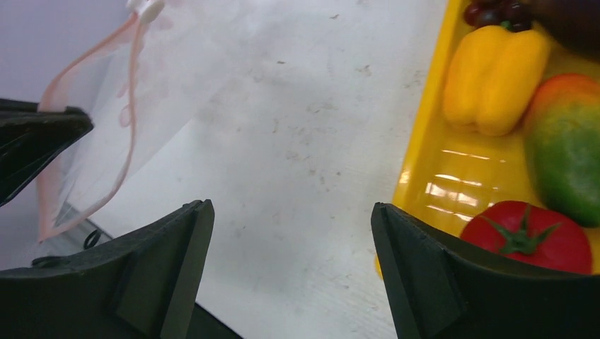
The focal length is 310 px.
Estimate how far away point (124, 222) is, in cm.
51.1
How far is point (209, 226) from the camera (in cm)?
15.0
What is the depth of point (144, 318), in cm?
8.5
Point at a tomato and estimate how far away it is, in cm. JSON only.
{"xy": [526, 232], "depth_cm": 20.7}
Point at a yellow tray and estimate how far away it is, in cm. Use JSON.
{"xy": [463, 173], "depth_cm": 29.0}
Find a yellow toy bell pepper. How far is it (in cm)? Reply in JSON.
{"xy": [499, 61], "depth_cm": 23.4}
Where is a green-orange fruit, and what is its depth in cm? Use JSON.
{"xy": [561, 128], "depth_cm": 21.5}
